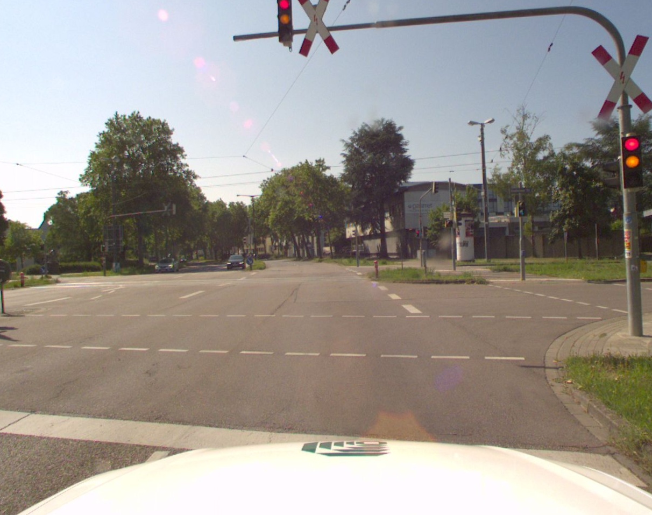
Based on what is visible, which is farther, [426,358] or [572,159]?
[572,159]

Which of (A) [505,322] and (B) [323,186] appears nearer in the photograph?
(A) [505,322]

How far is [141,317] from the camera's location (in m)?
12.4

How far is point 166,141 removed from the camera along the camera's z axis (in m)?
61.1

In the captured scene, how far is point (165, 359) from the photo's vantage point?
745cm

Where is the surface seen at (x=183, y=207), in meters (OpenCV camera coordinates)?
(-16.25, -5.65, 60.18)

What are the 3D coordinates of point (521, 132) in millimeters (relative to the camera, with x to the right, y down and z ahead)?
(17580, -11081, 46025)

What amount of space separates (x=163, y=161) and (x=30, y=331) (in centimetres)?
5320

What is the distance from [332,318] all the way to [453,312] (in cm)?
273

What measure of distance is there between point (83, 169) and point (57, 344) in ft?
187

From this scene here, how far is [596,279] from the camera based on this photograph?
1807 centimetres

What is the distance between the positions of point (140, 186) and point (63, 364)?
2061 inches

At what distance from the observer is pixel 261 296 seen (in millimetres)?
17024

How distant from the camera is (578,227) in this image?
4144 centimetres

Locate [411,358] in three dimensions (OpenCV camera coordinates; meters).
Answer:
(1.17, 1.34, 7.04)

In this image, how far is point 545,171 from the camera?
1780 inches

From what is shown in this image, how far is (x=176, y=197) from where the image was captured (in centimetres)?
6241

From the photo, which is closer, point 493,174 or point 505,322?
point 505,322

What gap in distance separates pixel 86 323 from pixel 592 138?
69.9m

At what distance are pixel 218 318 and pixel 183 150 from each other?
54.3m

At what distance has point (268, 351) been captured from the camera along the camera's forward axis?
7.78 metres

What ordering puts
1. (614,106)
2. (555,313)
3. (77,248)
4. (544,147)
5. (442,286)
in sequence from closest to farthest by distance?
(614,106) → (555,313) → (442,286) → (544,147) → (77,248)

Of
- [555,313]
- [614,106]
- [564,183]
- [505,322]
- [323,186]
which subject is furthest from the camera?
[323,186]
